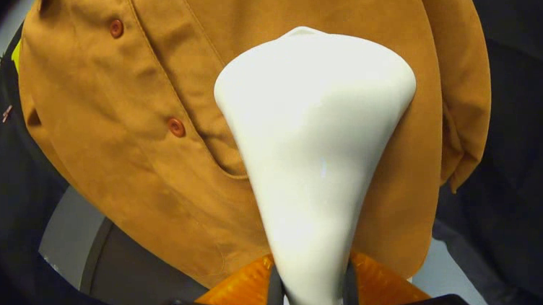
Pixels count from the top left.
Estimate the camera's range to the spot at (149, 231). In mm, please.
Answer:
Roughly 228 millimeters.
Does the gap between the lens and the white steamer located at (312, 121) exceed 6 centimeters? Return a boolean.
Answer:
True
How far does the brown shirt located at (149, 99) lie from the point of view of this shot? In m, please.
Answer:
Roughly 0.142 meters.
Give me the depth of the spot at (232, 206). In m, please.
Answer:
Roughly 0.181 meters.
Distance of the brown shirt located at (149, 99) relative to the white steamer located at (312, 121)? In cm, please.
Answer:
Roughly 11.2 centimeters.
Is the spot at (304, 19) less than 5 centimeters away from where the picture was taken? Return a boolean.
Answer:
False
